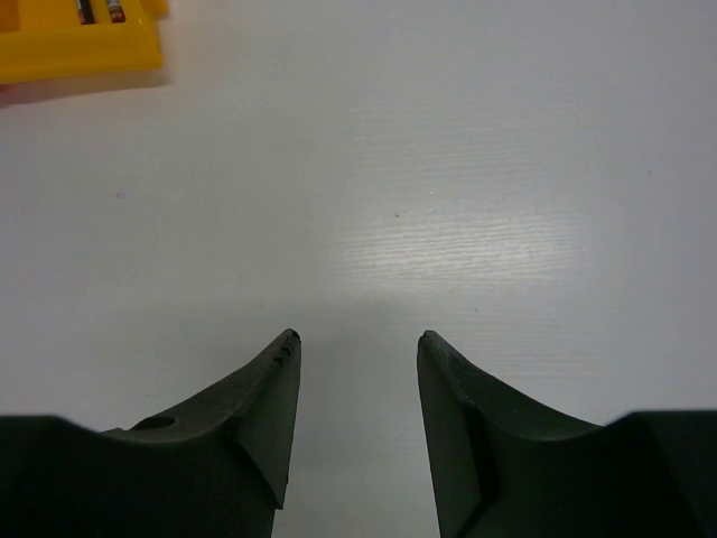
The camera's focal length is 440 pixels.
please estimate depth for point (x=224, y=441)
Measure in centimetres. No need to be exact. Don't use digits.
seven centimetres
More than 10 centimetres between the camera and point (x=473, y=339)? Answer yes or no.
yes
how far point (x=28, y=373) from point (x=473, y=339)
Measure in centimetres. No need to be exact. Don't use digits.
thirty-one centimetres
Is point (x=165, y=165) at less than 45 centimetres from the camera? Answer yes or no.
yes
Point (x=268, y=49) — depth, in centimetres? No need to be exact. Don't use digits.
thirty-one centimetres
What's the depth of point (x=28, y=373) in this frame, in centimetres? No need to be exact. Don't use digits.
thirty centimetres
